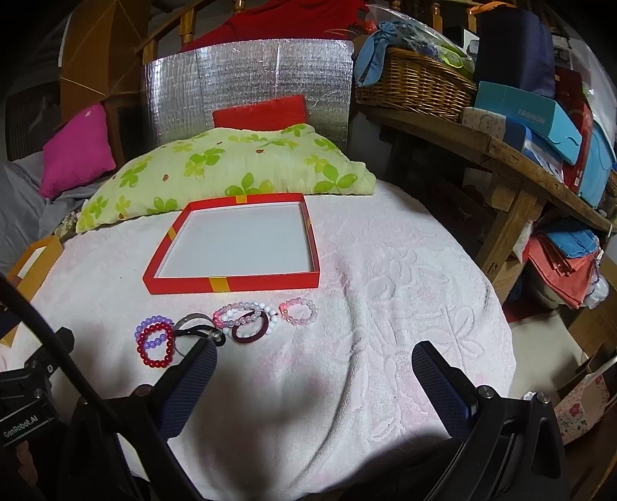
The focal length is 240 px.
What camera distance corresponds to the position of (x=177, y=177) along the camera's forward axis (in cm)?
49.6

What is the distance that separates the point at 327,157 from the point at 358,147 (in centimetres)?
56.9

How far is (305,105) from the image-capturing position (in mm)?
877

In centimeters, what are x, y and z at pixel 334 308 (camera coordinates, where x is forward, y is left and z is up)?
(31.0, -2.9, -4.9)

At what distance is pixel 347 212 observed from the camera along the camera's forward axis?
20.40 inches

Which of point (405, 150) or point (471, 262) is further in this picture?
point (405, 150)

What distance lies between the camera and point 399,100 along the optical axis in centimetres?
55.3

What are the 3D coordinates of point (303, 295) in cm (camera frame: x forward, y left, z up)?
(32.5, 1.2, -3.3)

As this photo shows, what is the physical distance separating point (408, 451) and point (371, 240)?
358mm

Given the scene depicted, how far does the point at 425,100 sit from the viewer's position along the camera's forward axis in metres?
0.522

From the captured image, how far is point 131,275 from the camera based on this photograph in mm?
342

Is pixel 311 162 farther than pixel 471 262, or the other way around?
pixel 311 162

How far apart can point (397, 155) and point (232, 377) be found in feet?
3.805

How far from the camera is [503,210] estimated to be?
42.1 centimetres

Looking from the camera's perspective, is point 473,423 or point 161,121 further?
point 161,121

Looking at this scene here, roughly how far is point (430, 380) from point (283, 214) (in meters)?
0.446

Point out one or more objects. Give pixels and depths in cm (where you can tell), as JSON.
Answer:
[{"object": "red bead bracelet", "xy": [154, 345]}, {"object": "red box", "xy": [231, 283], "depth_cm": 30.9}, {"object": "wicker basket", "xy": [417, 85], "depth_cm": 49.8}, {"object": "wooden bench", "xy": [513, 166]}]

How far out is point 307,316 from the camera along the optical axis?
0.297m
